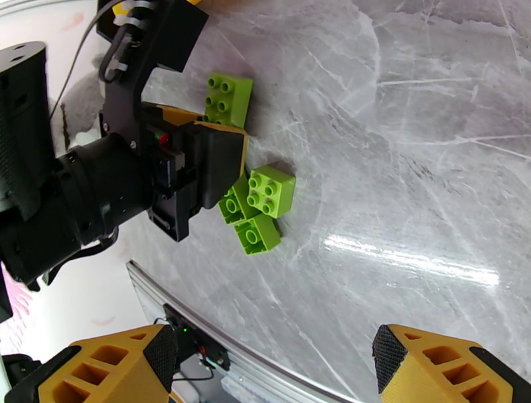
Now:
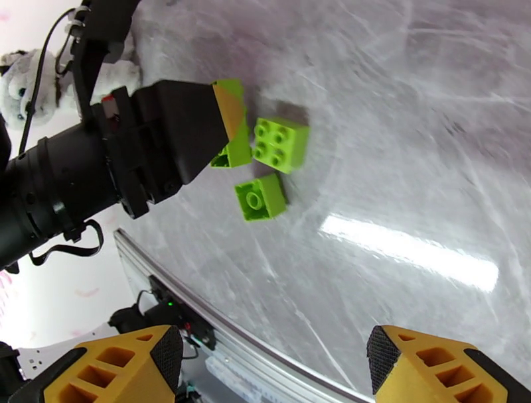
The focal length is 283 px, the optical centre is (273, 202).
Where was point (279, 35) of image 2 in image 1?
[266, 91]
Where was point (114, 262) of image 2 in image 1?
[128, 291]
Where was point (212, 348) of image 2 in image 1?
[227, 368]
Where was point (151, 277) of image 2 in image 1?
[165, 305]
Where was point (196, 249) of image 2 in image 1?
[206, 280]
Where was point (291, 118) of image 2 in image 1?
[280, 169]
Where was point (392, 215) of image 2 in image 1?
[373, 248]
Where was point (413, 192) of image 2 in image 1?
[389, 229]
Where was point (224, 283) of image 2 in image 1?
[234, 310]
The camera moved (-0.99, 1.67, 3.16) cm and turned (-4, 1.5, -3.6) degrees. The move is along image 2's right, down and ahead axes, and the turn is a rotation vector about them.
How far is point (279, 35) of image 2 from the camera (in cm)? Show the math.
In image 1: (266, 91)
Lens distortion: too large to triangulate
Depth by eye ≈ 17.7 cm
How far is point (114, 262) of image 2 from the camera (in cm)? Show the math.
In image 1: (128, 291)
Lens distortion: too large to triangulate
Depth by eye ≈ 66.3 cm
